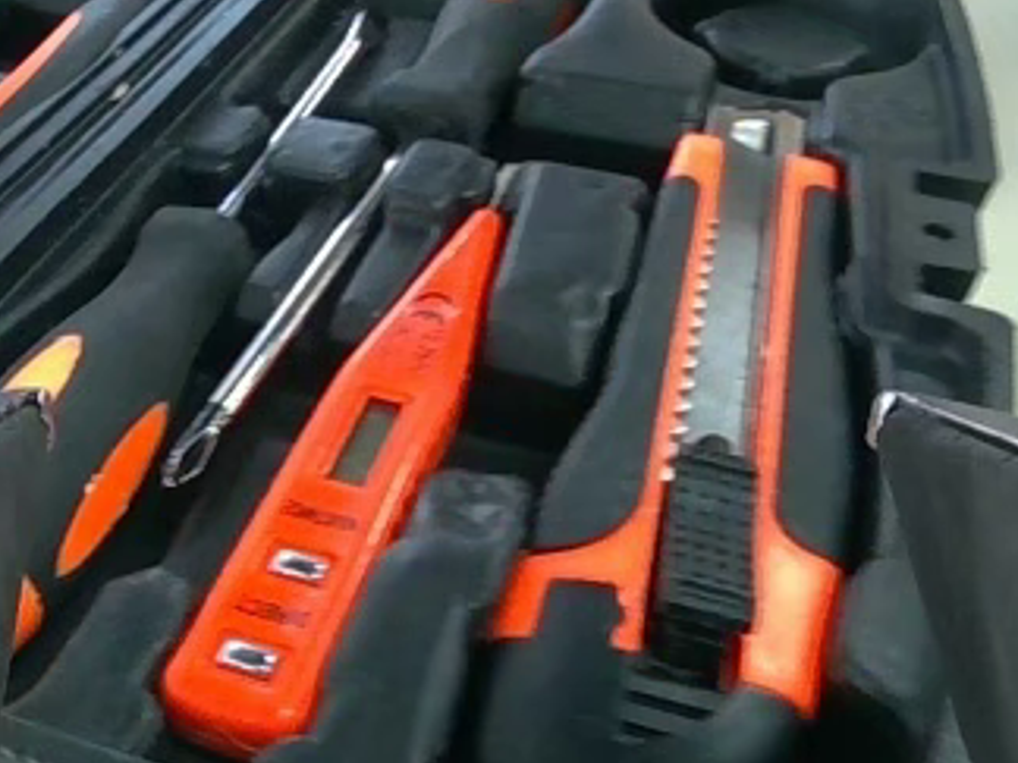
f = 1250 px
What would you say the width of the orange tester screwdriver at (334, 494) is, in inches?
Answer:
Roughly 0.7 in
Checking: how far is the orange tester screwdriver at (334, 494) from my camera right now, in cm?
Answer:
Roughly 15.7 cm
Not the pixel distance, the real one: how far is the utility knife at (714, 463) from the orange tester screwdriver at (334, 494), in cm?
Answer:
Roughly 4.9 cm
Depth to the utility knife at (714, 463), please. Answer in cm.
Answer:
Roughly 15.9 cm
